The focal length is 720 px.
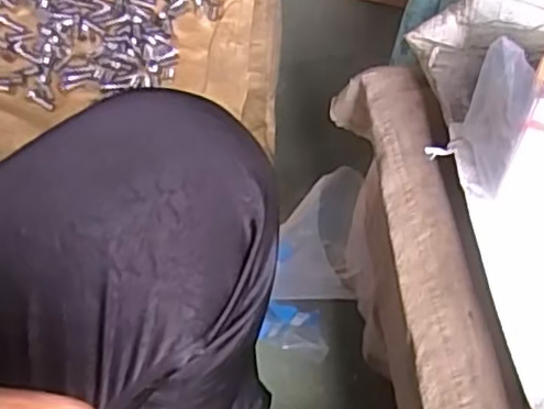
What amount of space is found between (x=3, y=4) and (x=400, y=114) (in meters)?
0.815

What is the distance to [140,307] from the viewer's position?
364 mm

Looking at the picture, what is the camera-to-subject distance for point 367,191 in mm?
675

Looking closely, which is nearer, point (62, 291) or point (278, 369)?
point (62, 291)

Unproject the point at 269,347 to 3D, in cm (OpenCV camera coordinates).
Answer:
(0.0, 14.5, 74.5)

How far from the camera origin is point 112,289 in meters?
0.358

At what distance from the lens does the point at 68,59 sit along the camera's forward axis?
1.071m

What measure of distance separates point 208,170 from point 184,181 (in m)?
0.013

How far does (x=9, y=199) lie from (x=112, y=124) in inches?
2.35

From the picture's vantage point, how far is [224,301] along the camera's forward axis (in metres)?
0.387

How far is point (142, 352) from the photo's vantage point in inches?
14.51

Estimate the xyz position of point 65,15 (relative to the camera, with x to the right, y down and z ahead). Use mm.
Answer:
(-298, -280, 1135)

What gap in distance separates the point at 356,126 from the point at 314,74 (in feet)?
1.398

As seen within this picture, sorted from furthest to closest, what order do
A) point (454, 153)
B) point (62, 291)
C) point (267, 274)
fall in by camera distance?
1. point (454, 153)
2. point (267, 274)
3. point (62, 291)

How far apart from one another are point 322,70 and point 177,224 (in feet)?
2.464

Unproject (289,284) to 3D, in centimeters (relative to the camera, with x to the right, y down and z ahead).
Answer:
(1.8, 7.1, 65.9)

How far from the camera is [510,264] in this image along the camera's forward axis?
0.412 m

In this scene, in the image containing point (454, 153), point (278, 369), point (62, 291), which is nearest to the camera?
point (62, 291)

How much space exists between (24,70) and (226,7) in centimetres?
30.2

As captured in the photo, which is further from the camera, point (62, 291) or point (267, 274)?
point (267, 274)

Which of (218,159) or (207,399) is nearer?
(218,159)

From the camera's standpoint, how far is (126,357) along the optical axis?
1.203ft

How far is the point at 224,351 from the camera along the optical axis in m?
0.414
